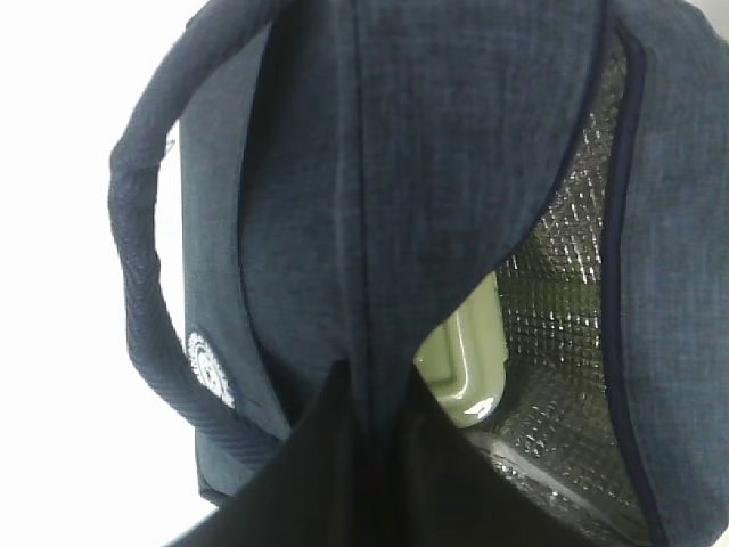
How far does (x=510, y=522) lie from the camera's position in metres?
0.064

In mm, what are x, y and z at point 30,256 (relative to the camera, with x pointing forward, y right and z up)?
(246, -147, 0)

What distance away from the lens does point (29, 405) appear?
25.0 centimetres

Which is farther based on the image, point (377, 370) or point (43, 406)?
point (43, 406)

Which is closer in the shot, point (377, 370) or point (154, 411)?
point (377, 370)

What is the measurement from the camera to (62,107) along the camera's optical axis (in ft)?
0.797

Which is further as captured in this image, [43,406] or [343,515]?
[43,406]

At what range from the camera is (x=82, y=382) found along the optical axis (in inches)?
9.88

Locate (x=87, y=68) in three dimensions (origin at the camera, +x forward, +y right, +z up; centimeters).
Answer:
(24.4, -12.2, 8.1)

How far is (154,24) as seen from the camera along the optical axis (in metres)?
0.247

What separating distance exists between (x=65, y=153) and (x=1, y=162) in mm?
27

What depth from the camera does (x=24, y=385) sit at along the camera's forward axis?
24.9cm

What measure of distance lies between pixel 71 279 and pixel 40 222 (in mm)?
28

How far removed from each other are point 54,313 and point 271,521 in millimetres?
224

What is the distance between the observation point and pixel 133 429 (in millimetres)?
253

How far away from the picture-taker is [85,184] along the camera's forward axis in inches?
9.66

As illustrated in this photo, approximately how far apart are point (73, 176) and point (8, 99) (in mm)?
42
